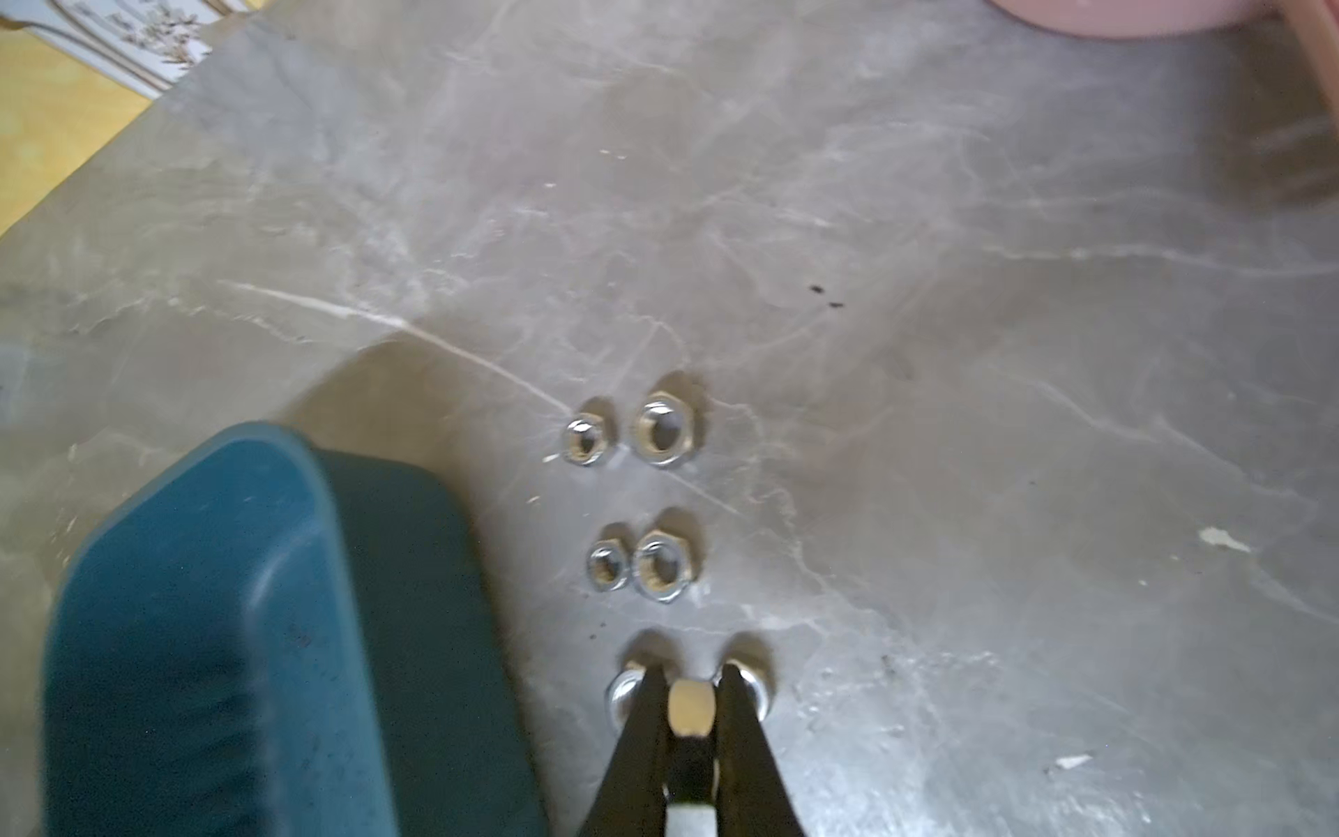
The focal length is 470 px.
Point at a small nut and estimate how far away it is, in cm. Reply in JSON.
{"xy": [662, 559], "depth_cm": 16.9}
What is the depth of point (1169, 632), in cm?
12.5
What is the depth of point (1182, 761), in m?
0.121
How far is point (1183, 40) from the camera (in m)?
0.142
